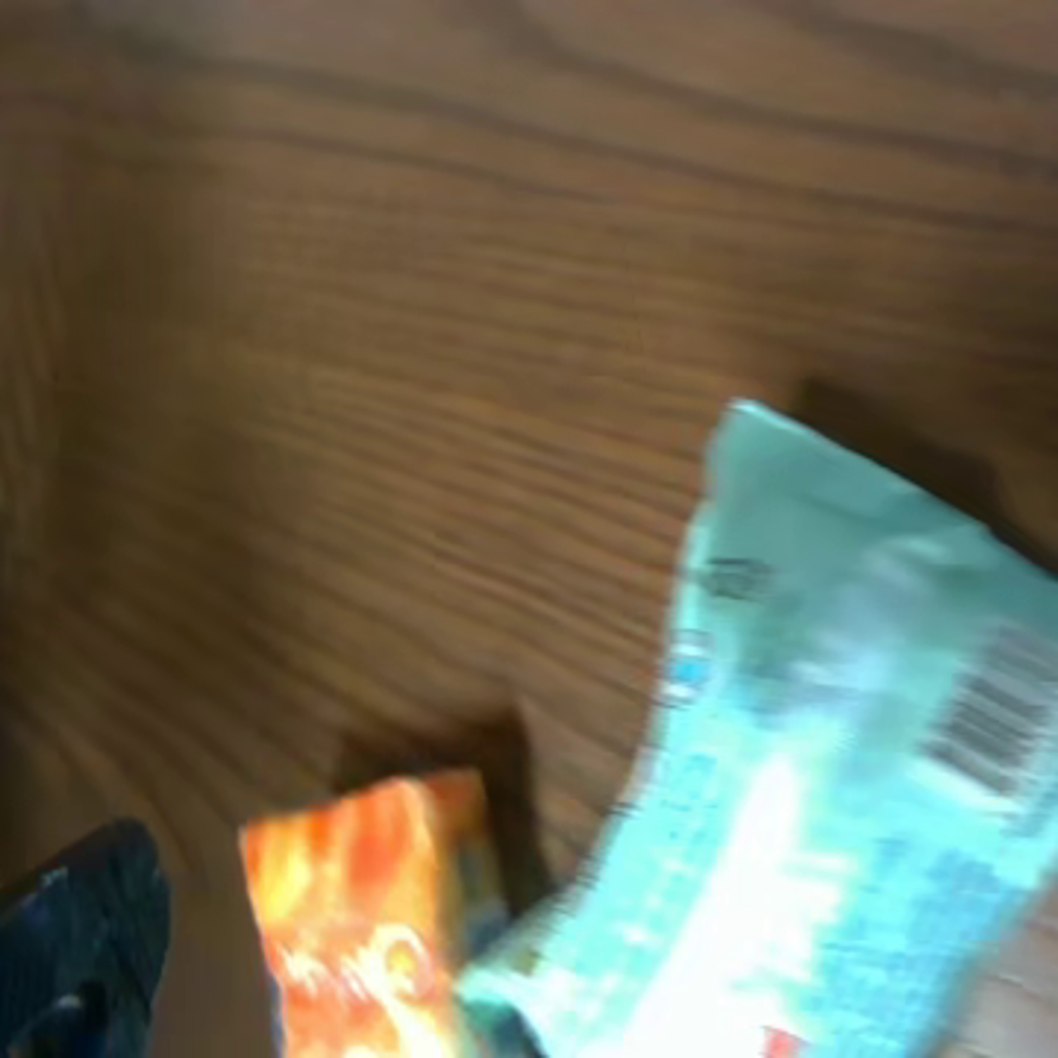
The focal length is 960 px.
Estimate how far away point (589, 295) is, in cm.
20.9
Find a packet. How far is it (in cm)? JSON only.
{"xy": [371, 868], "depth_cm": 18.3}
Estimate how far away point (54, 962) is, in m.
0.077
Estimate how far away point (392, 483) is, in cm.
23.2
